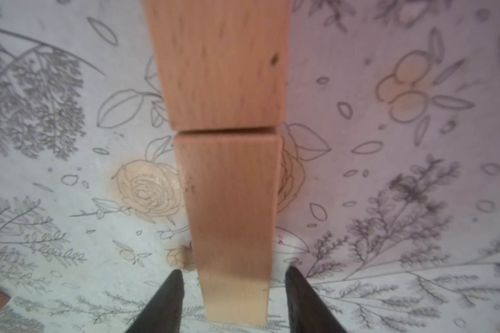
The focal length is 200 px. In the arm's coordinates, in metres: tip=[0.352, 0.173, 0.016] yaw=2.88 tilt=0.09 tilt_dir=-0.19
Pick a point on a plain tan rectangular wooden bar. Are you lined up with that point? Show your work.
Plain tan rectangular wooden bar: pixel (241, 219)
Going straight down, the gripper lands at: (234, 282)
Gap right in the picture: about 0.003 m
Gap up in the picture: about 0.046 m
Picture right, in the arm's axes = (cos(yaw), sin(yaw)) = (cos(2.88), sin(2.88)) = (-0.966, 0.259)
Picture up, in the arm's axes = (-sin(yaw), cos(yaw)) = (-0.259, -0.966)
Move = gap right * picture right + gap up * picture up = 0.003 * (-0.966, 0.259) + 0.046 * (-0.259, -0.966) = (-0.015, -0.044) m
Goal = tip + move = (0.352, 0.173) + (-0.015, -0.044) = (0.337, 0.129) m
Length of the move = sqrt((-0.015)^2 + (-0.044)^2) = 0.046 m
Lined up (within 0.02 m)? 0.046 >= 0.02, so no
